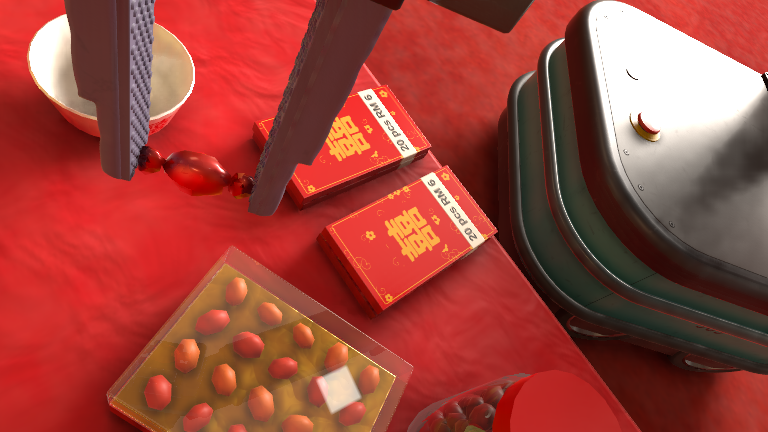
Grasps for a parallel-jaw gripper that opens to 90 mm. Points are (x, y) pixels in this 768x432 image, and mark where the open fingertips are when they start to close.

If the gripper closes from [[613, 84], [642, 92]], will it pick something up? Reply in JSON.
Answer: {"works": false, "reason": "misses"}

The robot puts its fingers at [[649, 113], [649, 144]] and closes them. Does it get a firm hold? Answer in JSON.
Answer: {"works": true}

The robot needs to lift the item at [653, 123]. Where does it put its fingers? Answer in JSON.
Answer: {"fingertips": [[630, 109], [660, 142]]}

